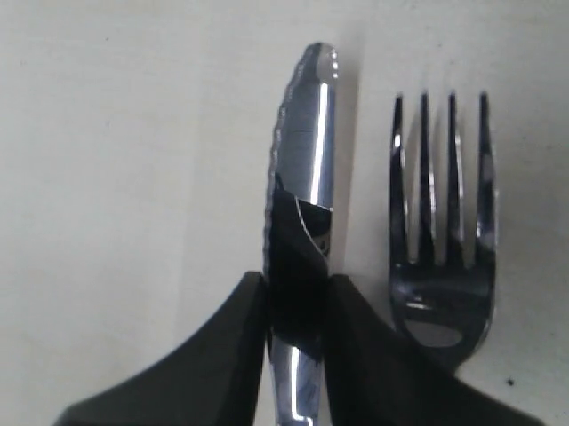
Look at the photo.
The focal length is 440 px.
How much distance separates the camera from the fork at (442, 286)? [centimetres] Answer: 11 centimetres
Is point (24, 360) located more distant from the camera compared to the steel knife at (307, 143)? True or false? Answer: true
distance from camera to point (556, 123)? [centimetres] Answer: 10 centimetres
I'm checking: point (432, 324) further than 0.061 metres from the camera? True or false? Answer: true
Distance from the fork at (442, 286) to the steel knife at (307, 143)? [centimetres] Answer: 5 centimetres
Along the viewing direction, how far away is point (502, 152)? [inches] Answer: 4 inches
